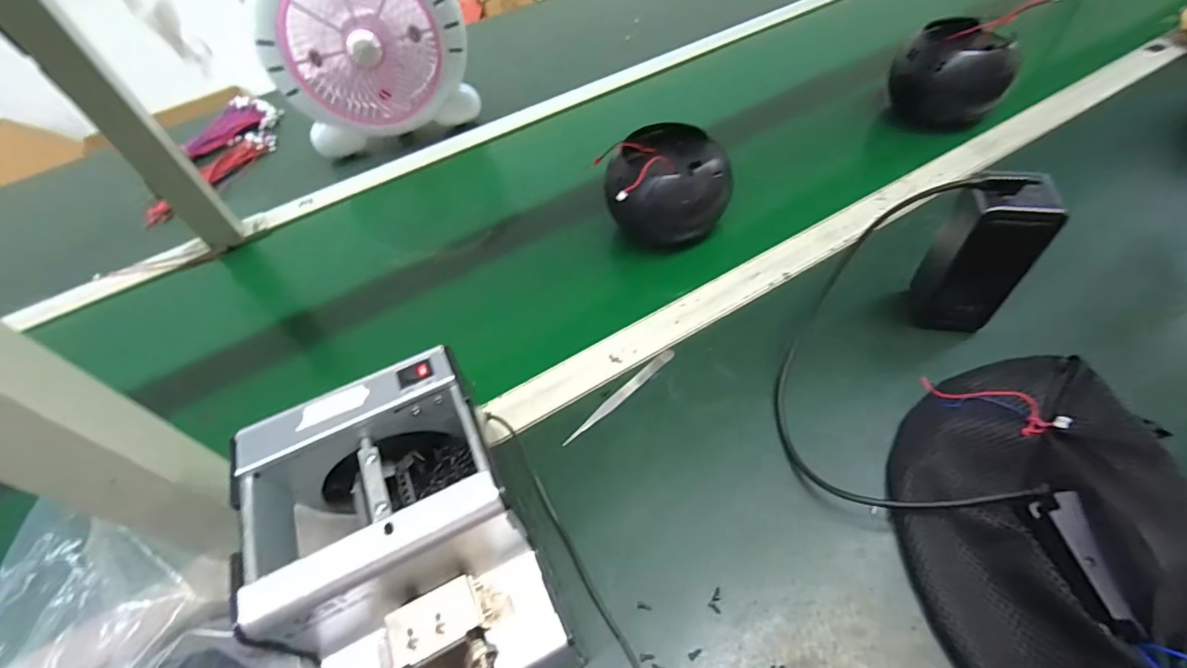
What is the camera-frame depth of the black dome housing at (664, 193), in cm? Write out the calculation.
Opposite edges: (603, 185), (734, 185)
Real span parallel to the image plane ≈ 14.0 cm
Span in pixels = 734 − 603 = 131 px
Focal length ≈ 510 px
Depth = focal length × real span / span in pixels = 510 × 14.0 / 131 = 54.5 cm
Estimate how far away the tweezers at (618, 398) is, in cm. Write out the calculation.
Opposite edges: (563, 446), (673, 350)
Real span parallel to the image plane ≈ 12.8 cm
Span in pixels = √((673 − 563)² + (446 − 350)²) = 146 px
Depth = focal length × real span / span in pixels = 510 × 12.8 / 146 = 44.7 cm
